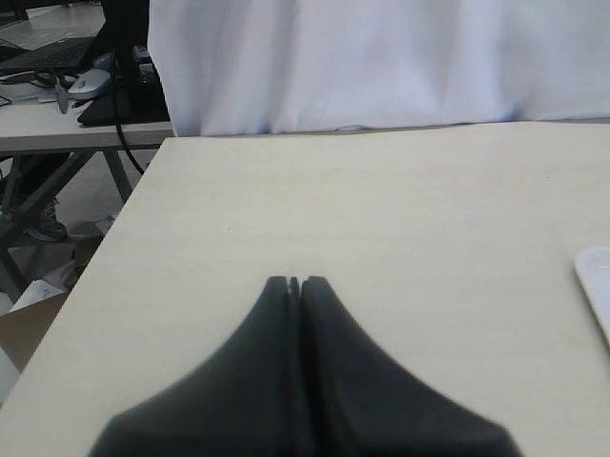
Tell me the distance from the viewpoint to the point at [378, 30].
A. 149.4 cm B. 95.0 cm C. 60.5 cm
C
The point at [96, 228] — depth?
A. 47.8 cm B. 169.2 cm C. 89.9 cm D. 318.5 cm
B
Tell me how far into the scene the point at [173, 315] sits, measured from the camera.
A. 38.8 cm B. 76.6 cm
A
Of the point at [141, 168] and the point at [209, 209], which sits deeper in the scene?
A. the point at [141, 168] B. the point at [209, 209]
A
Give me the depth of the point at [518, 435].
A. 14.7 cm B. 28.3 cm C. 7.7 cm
B
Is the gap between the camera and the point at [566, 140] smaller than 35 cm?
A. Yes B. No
B
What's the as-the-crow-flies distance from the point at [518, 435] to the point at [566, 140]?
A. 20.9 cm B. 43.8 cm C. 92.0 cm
B
